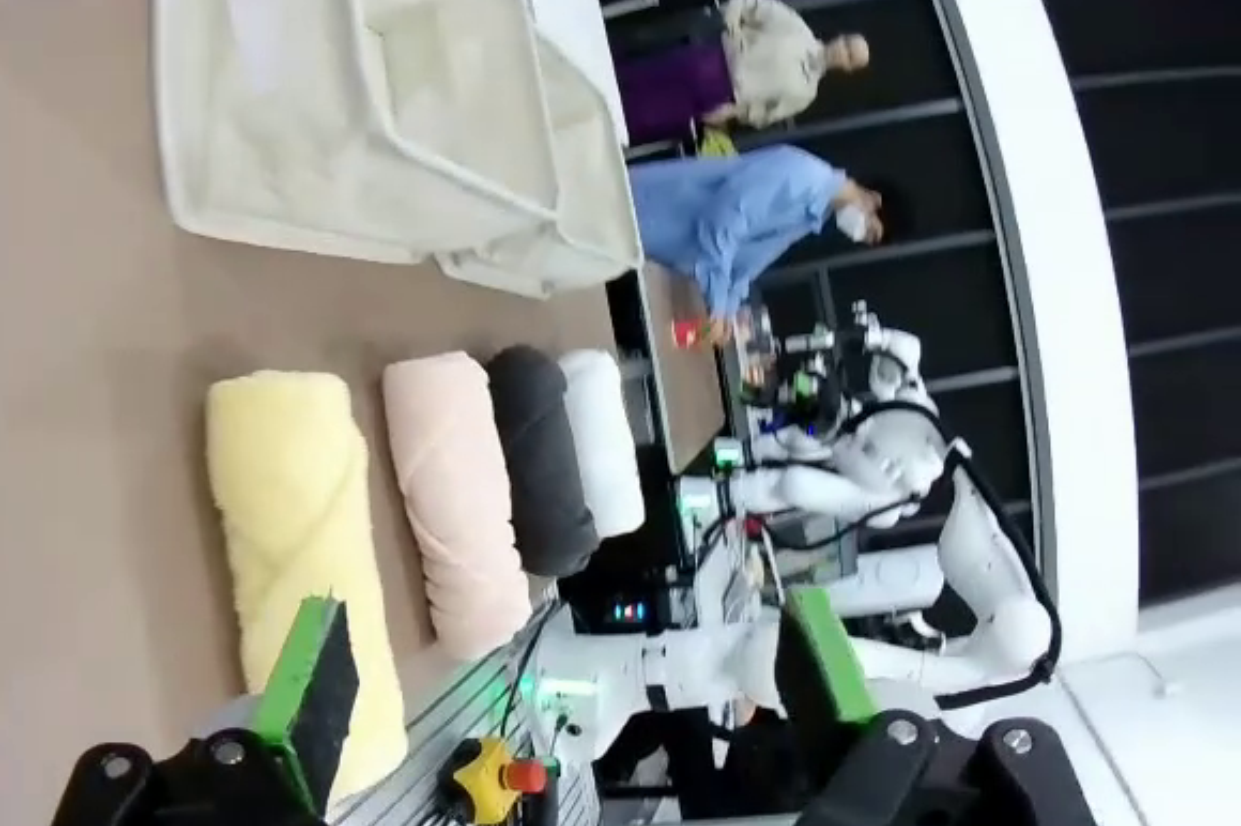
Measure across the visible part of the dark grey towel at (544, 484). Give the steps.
Actual size ≈ 21.1 cm
Endpoints: (516, 348), (564, 576)
Size in pixels = √((564 - 516)² + (576 - 348)²) = 233 px
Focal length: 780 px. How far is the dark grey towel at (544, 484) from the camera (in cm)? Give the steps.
Distance = focal length · actual size / size in pixels = 780 · 21.1 / 233 = 70.6 cm
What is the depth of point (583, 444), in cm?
84.8
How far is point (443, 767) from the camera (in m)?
0.790
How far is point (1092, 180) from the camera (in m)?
3.390
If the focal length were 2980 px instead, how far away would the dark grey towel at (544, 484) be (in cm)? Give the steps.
Distance = focal length · actual size / size in pixels = 2980 · 21.1 / 233 = 269.9 cm
